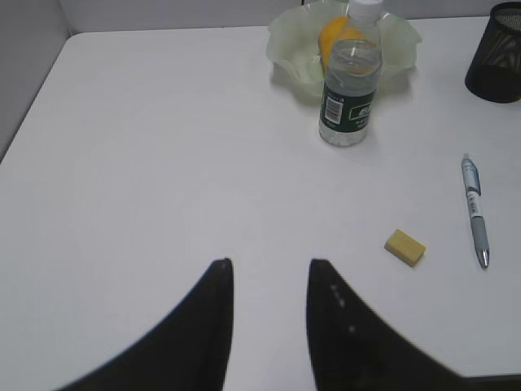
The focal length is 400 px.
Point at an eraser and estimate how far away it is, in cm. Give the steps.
Pixel: (404, 247)
Edge pixels: (398, 257), (411, 238)
Span in pixels = √((411 - 398)² + (257 - 238)²) = 23 px
Physical span ≈ 2.3 cm
Distance = focal length · physical span / span in pixels = 400 · 2.3 / 23 = 40.0 cm
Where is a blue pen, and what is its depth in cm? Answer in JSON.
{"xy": [476, 212], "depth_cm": 41.2}
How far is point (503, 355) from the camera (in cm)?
32.9
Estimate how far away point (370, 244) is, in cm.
40.0
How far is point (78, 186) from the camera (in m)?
0.463
